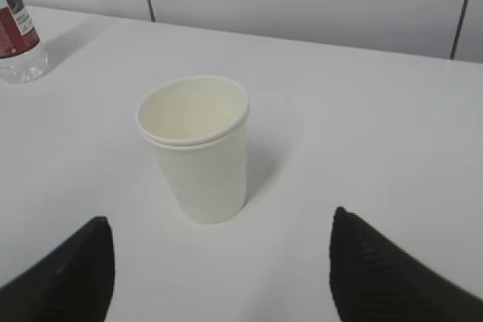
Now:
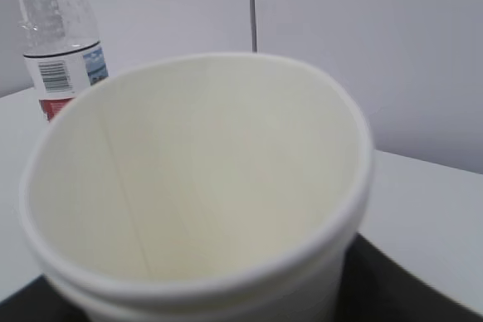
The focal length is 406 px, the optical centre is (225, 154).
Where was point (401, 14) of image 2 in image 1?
out of view
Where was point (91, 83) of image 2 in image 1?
out of view
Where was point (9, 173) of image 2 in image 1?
out of view
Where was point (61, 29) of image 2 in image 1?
out of view
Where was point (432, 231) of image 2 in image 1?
[262, 86]
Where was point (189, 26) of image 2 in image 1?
out of view
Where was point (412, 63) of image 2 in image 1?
out of view
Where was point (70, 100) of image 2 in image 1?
out of view
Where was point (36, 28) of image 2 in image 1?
out of view
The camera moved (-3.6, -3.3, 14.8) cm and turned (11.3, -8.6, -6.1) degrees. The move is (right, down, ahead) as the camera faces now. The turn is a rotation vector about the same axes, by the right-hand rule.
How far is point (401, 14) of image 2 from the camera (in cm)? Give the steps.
Same point in image 1: out of view, so can't triangulate
Depth ≈ 36.0 cm
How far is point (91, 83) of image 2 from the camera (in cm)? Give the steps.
Same point in image 1: out of view, so can't triangulate
Depth ≈ 35.1 cm
